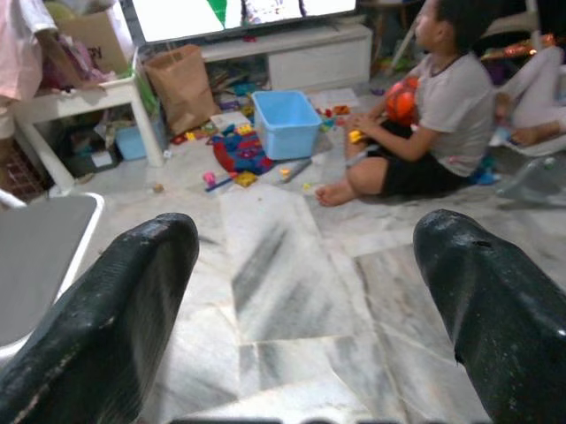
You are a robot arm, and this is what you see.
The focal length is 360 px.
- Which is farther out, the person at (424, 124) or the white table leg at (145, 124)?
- the white table leg
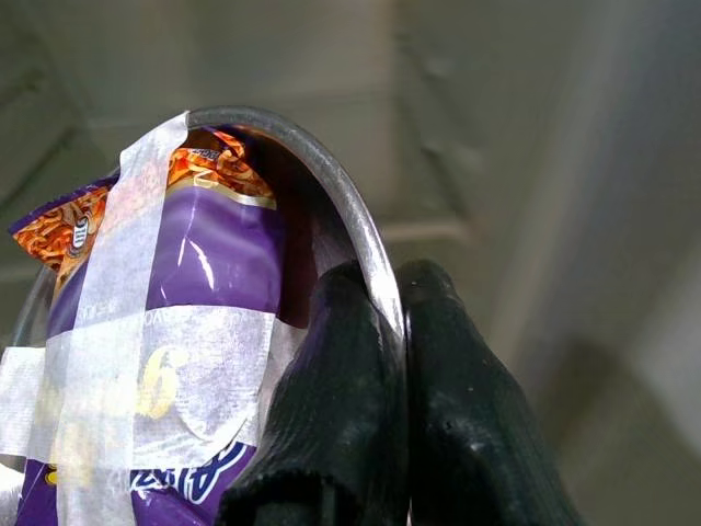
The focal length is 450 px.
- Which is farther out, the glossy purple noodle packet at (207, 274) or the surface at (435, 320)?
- the glossy purple noodle packet at (207, 274)
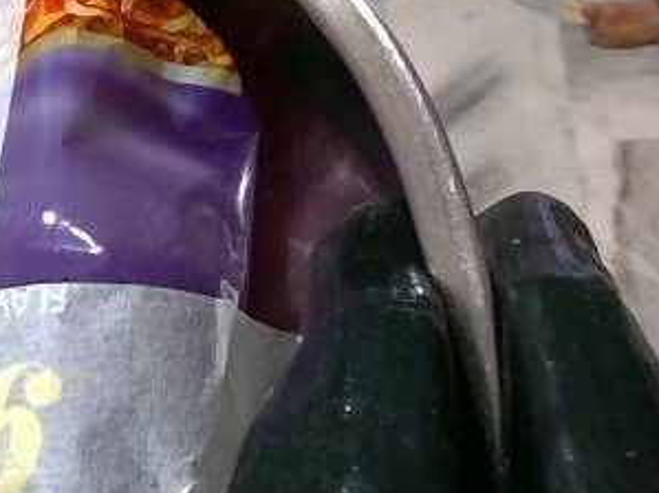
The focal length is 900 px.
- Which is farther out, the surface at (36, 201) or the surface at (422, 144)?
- the surface at (36, 201)
